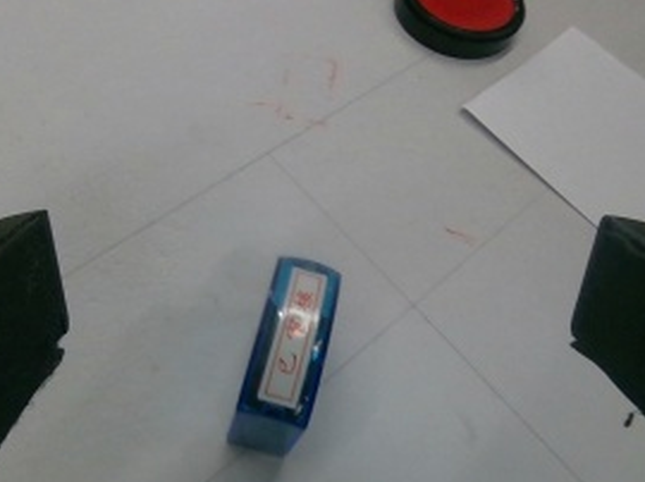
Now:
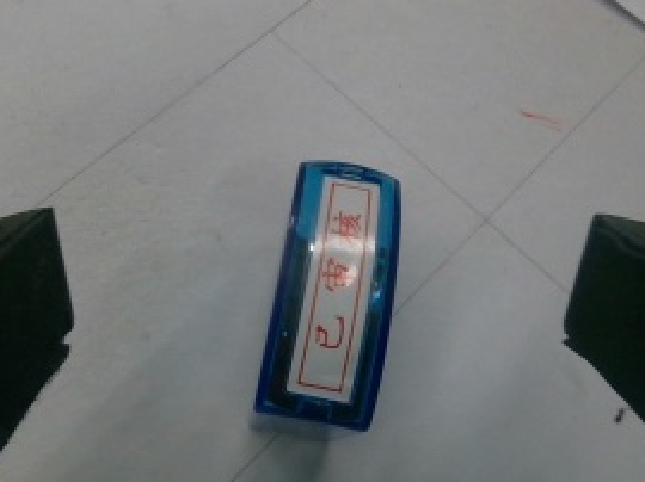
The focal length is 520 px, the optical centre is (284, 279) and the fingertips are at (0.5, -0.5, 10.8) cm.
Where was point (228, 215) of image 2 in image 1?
[224, 285]
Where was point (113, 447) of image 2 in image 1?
[122, 448]
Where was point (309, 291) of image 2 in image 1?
[276, 337]
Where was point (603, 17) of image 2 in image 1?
[509, 167]
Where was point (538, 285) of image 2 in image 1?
[448, 355]
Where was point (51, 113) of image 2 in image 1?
[101, 198]
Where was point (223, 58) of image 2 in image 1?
[231, 170]
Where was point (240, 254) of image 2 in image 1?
[230, 314]
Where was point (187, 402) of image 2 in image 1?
[181, 419]
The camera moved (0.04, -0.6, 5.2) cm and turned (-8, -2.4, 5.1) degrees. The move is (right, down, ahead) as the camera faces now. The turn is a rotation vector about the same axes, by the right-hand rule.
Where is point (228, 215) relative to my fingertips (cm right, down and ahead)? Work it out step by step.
In image 1: (224, 285)
Lens distortion: small
Without the rotation = (224, 285) rotated by (8, 2.4, -5.1) degrees = (243, 217)
Shift in x = 243 - 228 = 15 px
Pixels from centre = 243 - 284 = -41 px
Depth = (focal length * move right - pixels from centre * move ahead) / shift = (520 * 0.04 - (-41) * 5.2) / 15 = (20.8 - (-213.2)) / 15 = 234 / 15 = 15.6 cm
Right of the camera = (x - centre x) * depth / focal length = (228 - 284) * 15.6 / 520 = -1.7 cm
Down from the camera = (y - centre y) * depth / focal length = (215 - 279) * 15.6 / 520 = -1.9 cm
Offset = (right, down, depth) - fingertips = (-1.7, -1.9, 15.6) - (0.5, -0.5, 10.8) = (-2.2, -1.4, 4.8) cm
Between the fingers? no
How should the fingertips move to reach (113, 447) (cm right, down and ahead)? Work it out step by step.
In image 1: (122, 448)
Lens distortion: small
Without the rotation = (122, 448) rotated by (8, 2.4, -5.1) degrees = (163, 381)
Shift in y = 381 - 447 = -66 px
Pixels from centre = 381 - 279 = 102 px
Depth = (focal length * move down - pixels from centre * move ahead) / shift = (520 * (-0.6) - 102 * 5.2) / (-66) = (-312 - 530.4) / (-66) = -842.4 / (-66) = 12.8 cm
Right of the camera = (x - centre x) * depth / focal length = (113 - 284) * 12.8 / 520 = -4.2 cm
Down from the camera = (y - centre y) * depth / focal length = (447 - 279) * 12.8 / 520 = 4.1 cm
Offset = (right, down, depth) - fingertips = (-4.2, 4.1, 12.8) - (0.5, -0.5, 10.8) = (-4.7, 4.6, 2.0) cm
Between the fingers? no
